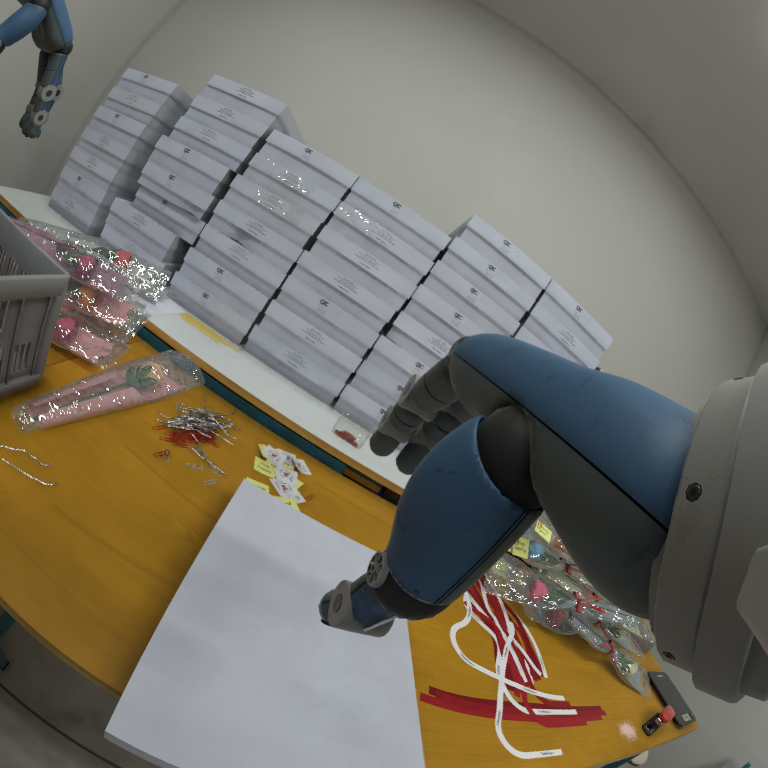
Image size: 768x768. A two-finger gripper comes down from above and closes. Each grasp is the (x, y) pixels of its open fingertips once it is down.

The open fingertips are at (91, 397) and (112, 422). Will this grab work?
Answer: Yes

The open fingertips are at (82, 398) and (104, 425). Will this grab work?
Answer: Yes

